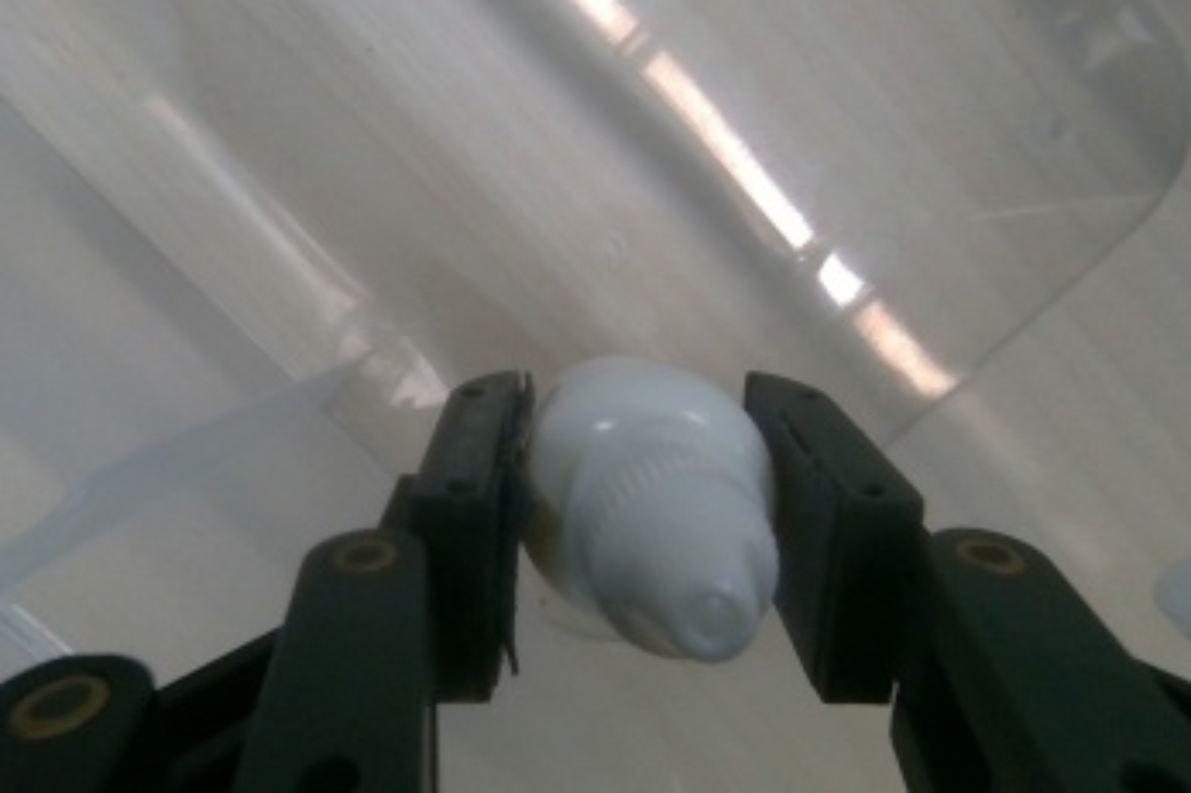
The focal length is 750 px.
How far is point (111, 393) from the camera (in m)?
0.164
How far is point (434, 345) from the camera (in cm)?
16.2
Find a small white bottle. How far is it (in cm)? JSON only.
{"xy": [653, 499], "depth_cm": 7.5}
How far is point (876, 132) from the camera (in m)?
0.152
